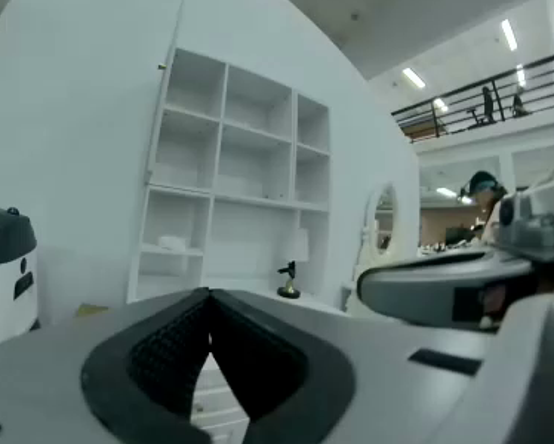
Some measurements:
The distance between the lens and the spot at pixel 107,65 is 81.1 cm.
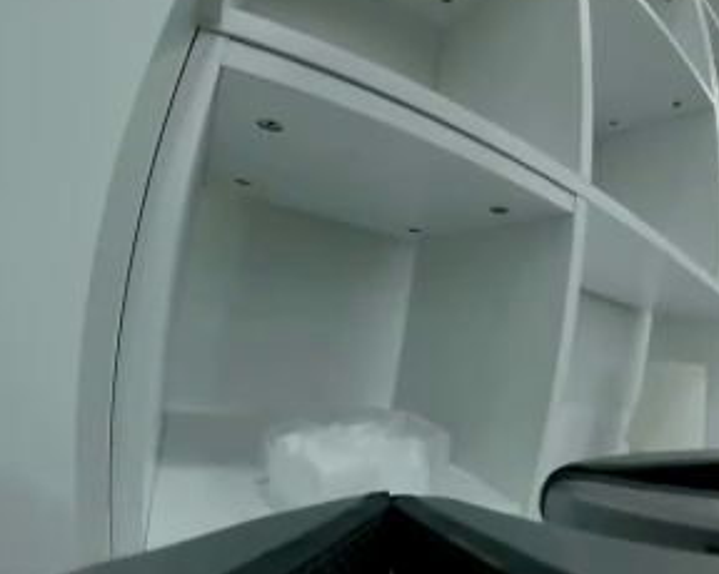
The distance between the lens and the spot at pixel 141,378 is 15.8 cm.
